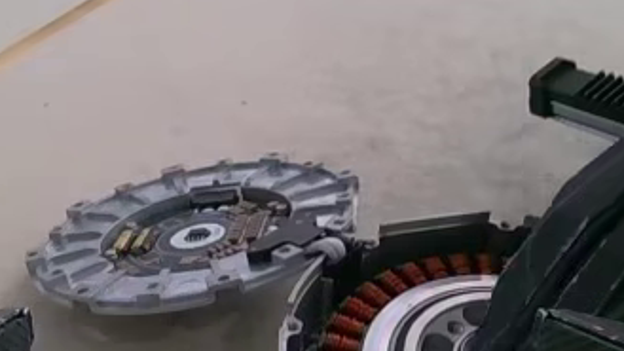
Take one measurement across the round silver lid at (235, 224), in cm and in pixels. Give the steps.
Real size ≈ 9.3 cm
Endpoints: (30, 276), (359, 194)
Size in pixels = √((359 - 30)² + (276 - 194)²) = 339 px
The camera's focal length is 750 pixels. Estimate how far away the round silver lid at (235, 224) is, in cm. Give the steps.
Distance = focal length × real size / size in pixels = 750 × 9.3 / 339 = 20.6 cm
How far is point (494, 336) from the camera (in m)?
0.137
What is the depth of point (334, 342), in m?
0.162
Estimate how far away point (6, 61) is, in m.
0.345
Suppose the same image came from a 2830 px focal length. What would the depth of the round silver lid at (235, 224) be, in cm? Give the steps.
Distance = focal length × real size / size in pixels = 2830 × 9.3 / 339 = 77.6 cm
